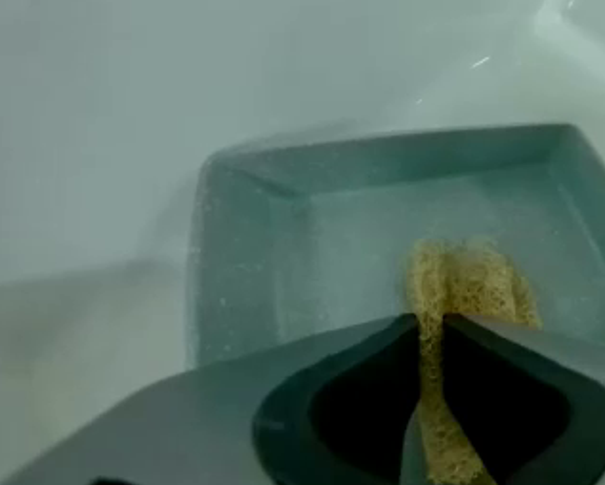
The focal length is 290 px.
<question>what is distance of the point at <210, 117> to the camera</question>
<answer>11.9cm</answer>
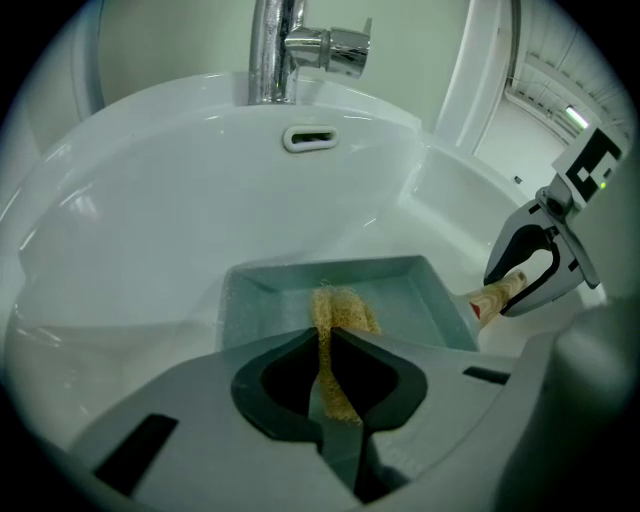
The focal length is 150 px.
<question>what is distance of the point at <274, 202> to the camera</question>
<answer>11.0cm</answer>
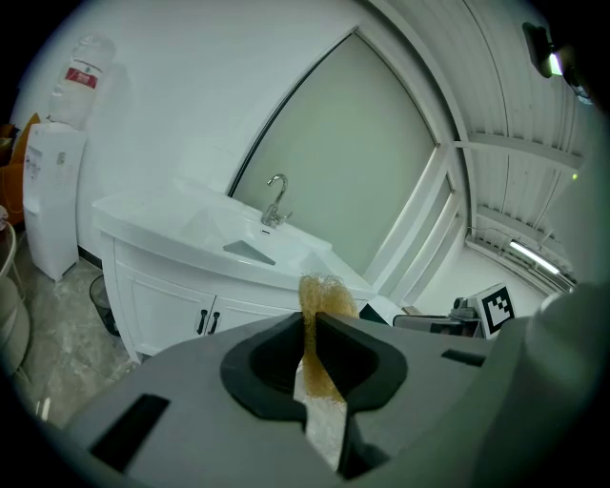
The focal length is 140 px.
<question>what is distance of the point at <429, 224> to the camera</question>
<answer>182.2cm</answer>
